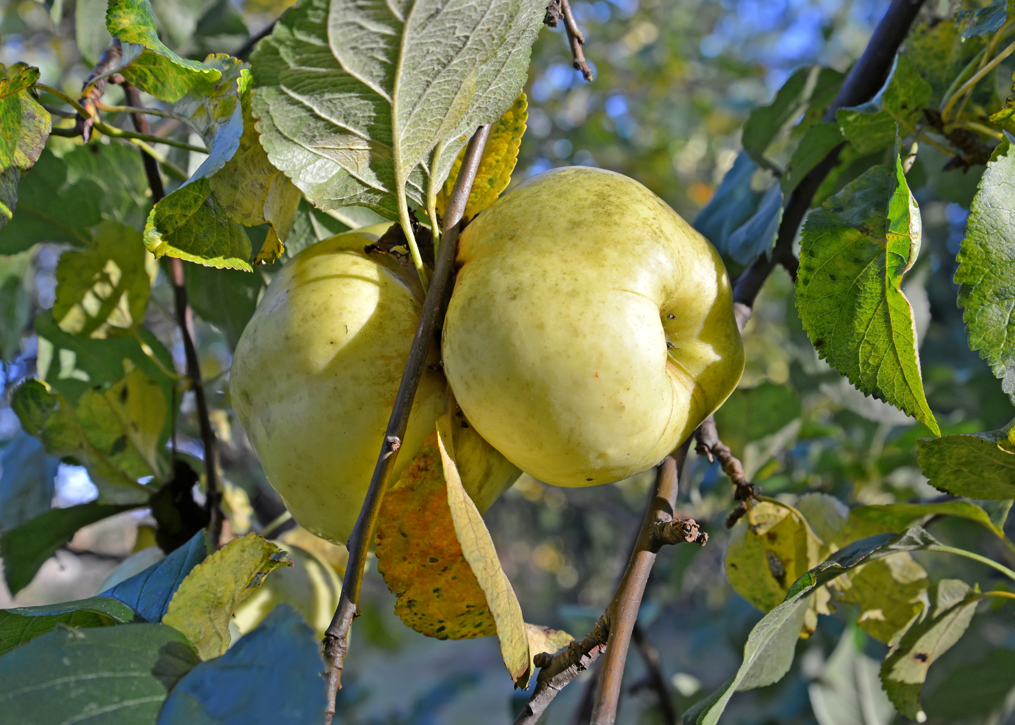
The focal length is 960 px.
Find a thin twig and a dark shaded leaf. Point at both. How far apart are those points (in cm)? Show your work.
Thin twig: pixel (400, 420), depth ≈ 22.3 cm
Dark shaded leaf: pixel (160, 580), depth ≈ 25.2 cm
Offset in the image plane ≈ 7.9 cm
Depth offset = 25.2 − 22.3 = 2.9 cm
Distance = √(offset in the image plane² + depth offset²) = √(7.9² + 2.9²) = 8.4 cm
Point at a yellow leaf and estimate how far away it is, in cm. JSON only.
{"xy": [484, 560], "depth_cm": 21.6}
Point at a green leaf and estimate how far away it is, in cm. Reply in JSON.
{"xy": [866, 288], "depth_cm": 23.9}
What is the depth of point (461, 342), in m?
0.226
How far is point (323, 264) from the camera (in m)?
0.252
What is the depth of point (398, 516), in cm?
23.4
